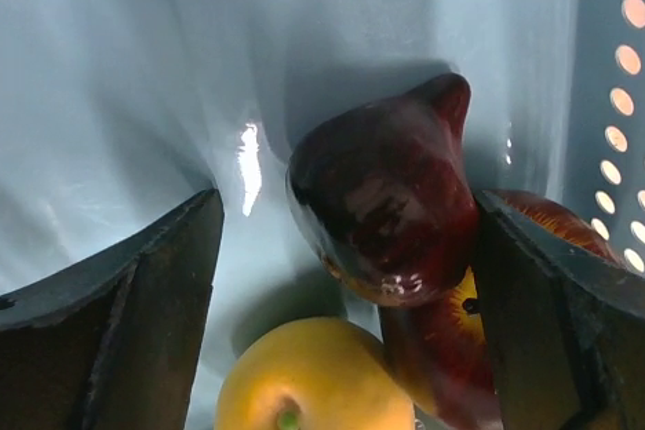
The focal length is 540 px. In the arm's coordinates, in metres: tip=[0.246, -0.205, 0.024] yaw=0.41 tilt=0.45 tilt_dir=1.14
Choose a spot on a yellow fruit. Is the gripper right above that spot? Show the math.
Yellow fruit: pixel (306, 397)
Going straight down, the gripper lands at: (344, 205)
Gap right in the image ~ -0.020 m
Gap up in the image ~ -0.048 m
Image right, in the arm's axes = (cos(yaw), sin(yaw)) = (cos(0.41), sin(0.41)) = (0.917, 0.399)
Image up, in the arm's axes = (-sin(yaw), cos(yaw)) = (-0.399, 0.917)
Move = gap right * image right + gap up * image up = -0.020 * (0.917, 0.399) + (-0.048) * (-0.399, 0.917) = (0.001, -0.052) m
Target = tip + move = (0.246, -0.205) + (0.001, -0.052) = (0.247, -0.257) m
Length of the move = sqrt(0.001**2 + (-0.052)**2) = 0.052 m
Lined up (within 0.02 m)? 0.052 >= 0.02, so no
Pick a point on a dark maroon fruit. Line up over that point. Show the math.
Dark maroon fruit: pixel (382, 197)
Going straight down, the gripper lands at: (344, 205)
Gap right in the image ~ -0.001 m
Gap up in the image ~ 0.023 m
Image right, in the arm's axes = (cos(yaw), sin(yaw)) = (cos(0.41), sin(0.41)) = (0.917, 0.399)
Image up, in the arm's axes = (-sin(yaw), cos(yaw)) = (-0.399, 0.917)
Move = gap right * image right + gap up * image up = -0.001 * (0.917, 0.399) + 0.023 * (-0.399, 0.917) = (-0.010, 0.021) m
Target = tip + move = (0.246, -0.205) + (-0.010, 0.021) = (0.236, -0.184) m
Length of the move = sqrt((-0.010)**2 + 0.021**2) = 0.023 m
Already lined up (within 0.02 m)? 0.023 >= 0.02, so no
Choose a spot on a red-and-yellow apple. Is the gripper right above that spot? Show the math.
Red-and-yellow apple: pixel (440, 361)
Going straight down, the gripper lands at: (344, 205)
Gap right in the image ~ 0.015 m
Gap up in the image ~ -0.031 m
Image right, in the arm's axes = (cos(yaw), sin(yaw)) = (cos(0.41), sin(0.41)) = (0.917, 0.399)
Image up, in the arm's axes = (-sin(yaw), cos(yaw)) = (-0.399, 0.917)
Move = gap right * image right + gap up * image up = 0.015 * (0.917, 0.399) + (-0.031) * (-0.399, 0.917) = (0.026, -0.022) m
Target = tip + move = (0.246, -0.205) + (0.026, -0.022) = (0.272, -0.227) m
Length of the move = sqrt(0.026**2 + (-0.022)**2) = 0.034 m
Lined up (within 0.02 m)? 0.034 >= 0.02, so no
